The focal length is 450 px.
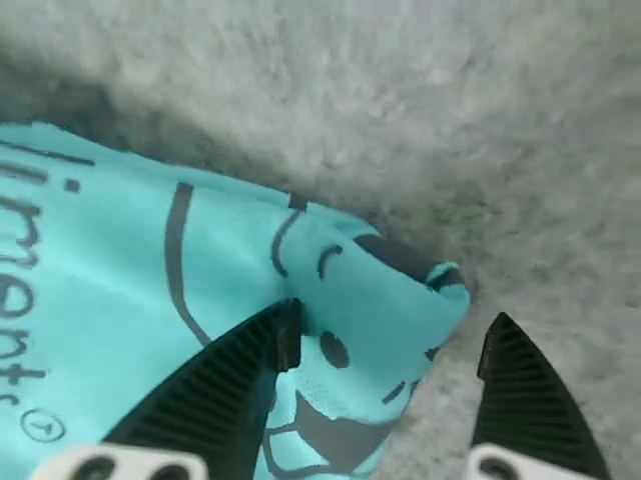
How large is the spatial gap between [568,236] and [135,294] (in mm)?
115

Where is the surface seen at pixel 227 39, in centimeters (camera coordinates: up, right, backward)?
(4.5, -2.3, -10.1)

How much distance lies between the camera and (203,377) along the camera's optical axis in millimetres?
96

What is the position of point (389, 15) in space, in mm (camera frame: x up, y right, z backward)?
(49, 13, -99)

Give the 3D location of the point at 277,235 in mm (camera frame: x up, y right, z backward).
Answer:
(1, -13, -111)

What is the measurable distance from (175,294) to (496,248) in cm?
8.6

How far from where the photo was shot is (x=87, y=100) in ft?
0.349

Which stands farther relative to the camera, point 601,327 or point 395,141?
point 601,327

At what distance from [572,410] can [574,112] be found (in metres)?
0.066

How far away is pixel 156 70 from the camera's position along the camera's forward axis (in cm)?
10.4

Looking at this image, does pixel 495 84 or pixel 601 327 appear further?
pixel 601 327

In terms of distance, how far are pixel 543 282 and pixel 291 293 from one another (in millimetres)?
68

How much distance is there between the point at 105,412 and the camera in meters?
0.137

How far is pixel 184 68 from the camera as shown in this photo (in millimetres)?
103

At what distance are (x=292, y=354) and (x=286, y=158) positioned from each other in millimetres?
50

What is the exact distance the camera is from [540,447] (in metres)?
0.078

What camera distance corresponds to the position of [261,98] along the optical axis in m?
0.106

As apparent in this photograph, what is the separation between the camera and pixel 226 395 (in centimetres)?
9.3

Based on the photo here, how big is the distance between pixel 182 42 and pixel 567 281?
0.375 feet

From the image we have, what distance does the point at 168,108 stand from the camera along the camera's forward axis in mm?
107

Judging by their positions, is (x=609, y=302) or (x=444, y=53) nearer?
(x=444, y=53)
